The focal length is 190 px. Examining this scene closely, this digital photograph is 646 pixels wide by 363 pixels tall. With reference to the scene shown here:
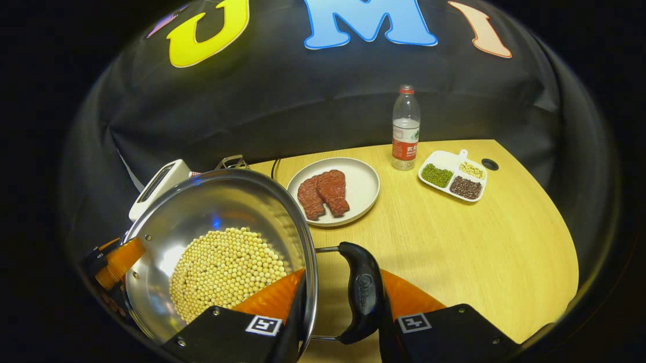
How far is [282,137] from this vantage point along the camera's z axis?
1.837 ft

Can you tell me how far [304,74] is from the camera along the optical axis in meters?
0.420

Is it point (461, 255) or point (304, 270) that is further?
point (461, 255)

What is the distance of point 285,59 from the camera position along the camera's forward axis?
0.385 meters

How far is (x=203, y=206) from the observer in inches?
8.24

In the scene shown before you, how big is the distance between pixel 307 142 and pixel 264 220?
1.406 ft

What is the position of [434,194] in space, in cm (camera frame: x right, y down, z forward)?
(24.5, 2.9, 35.6)

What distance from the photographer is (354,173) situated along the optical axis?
460 millimetres

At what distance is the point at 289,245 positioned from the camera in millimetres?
163

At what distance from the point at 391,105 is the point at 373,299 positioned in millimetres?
526

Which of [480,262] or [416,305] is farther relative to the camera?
[480,262]

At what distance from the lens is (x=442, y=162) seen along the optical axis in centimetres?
40.8

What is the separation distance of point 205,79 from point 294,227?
21.87 inches

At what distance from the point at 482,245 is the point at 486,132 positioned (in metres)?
0.497

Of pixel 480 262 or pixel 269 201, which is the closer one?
pixel 269 201

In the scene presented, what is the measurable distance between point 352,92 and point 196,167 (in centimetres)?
63.1

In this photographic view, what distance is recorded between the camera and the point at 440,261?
24.0 centimetres

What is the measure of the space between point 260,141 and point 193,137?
25.7 cm

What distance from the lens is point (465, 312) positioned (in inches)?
1.75

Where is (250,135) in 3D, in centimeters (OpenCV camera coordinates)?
(-23.0, -16.9, 54.5)

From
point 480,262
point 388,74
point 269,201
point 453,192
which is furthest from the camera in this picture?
point 388,74

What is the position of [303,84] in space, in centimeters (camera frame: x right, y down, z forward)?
(-5.6, -29.9, 44.1)

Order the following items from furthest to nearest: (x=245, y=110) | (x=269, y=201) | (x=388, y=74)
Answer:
(x=245, y=110)
(x=388, y=74)
(x=269, y=201)
